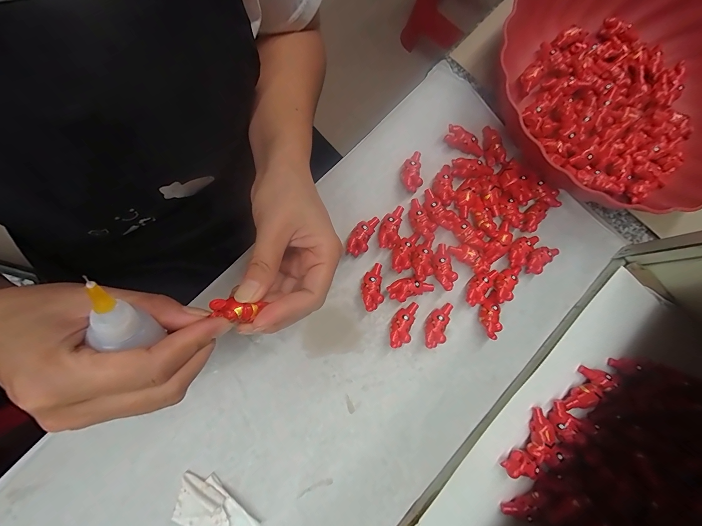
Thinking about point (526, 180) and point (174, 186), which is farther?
point (526, 180)

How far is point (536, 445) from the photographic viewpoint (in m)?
0.232

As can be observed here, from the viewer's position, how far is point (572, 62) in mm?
294

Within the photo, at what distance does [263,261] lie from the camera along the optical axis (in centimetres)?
18.6

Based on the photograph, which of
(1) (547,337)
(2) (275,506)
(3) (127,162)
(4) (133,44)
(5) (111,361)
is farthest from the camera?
(1) (547,337)

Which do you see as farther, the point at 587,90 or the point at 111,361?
the point at 587,90

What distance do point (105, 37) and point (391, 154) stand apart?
214mm

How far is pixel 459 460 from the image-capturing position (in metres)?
0.245

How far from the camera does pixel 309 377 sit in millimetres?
254

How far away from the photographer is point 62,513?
0.742 ft

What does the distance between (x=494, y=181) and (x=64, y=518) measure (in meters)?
0.439

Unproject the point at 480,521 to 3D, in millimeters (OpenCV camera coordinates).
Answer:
(99, 198, 233)

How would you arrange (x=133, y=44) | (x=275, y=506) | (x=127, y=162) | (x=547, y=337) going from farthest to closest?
(x=547, y=337)
(x=275, y=506)
(x=127, y=162)
(x=133, y=44)

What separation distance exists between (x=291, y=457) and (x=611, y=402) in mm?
257

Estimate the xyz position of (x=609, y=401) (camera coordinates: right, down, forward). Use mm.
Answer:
(204, 109, 240)

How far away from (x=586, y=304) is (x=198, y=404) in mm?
341

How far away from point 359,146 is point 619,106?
0.842ft

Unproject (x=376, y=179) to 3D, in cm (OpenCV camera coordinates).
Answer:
(2.4, -7.8, 28.3)

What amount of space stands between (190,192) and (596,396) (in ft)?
1.212

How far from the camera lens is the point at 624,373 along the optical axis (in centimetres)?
24.8

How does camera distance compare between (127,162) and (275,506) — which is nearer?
(127,162)

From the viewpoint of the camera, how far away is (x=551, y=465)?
235 millimetres

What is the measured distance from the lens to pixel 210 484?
23.1 centimetres
